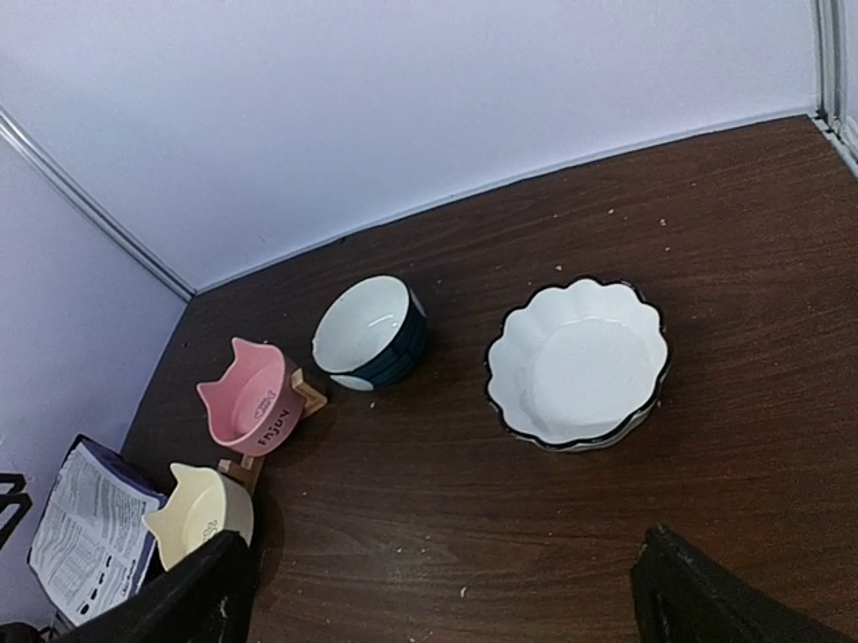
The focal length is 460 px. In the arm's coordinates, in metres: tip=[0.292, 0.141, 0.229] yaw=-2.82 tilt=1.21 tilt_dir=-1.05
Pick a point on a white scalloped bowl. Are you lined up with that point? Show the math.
White scalloped bowl: pixel (579, 362)
Spot straight below the gripper: (607, 610)
Error right in the image ~ 0.015 m (measured parallel to the ground, though from here the point appears left of the landing spot)
Error up in the image ~ 0.185 m
Image right, in the arm's axes = (cos(yaw), sin(yaw)) = (cos(-2.82), sin(-2.82)) = (-0.949, -0.316)
Image up, in the arm's axes = (-sin(yaw), cos(yaw)) = (0.316, -0.949)
Move = error right * image right + error up * image up = 0.015 * (-0.949, -0.316) + 0.185 * (0.316, -0.949) = (0.044, -0.180) m
New position = tip + move = (0.292, 0.141) + (0.044, -0.180) = (0.336, -0.039) m
Length of the move = sqrt(0.044**2 + (-0.180)**2) = 0.185 m
Lined up (within 0.02 m)? 0.185 >= 0.02, so no
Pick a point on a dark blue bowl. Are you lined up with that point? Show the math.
Dark blue bowl: pixel (370, 330)
Spot straight below the gripper: (607, 610)
Error right in the image ~ -0.180 m
Error up in the image ~ 0.291 m
Image right, in the arm's axes = (cos(yaw), sin(yaw)) = (cos(-2.82), sin(-2.82)) = (-0.949, -0.316)
Image up, in the arm's axes = (-sin(yaw), cos(yaw)) = (0.316, -0.949)
Move = error right * image right + error up * image up = -0.180 * (-0.949, -0.316) + 0.291 * (0.316, -0.949) = (0.263, -0.219) m
New position = tip + move = (0.292, 0.141) + (0.263, -0.219) = (0.555, -0.078) m
Length of the move = sqrt(0.263**2 + (-0.219)**2) = 0.342 m
Lined up (within 0.02 m)? 0.342 >= 0.02, so no
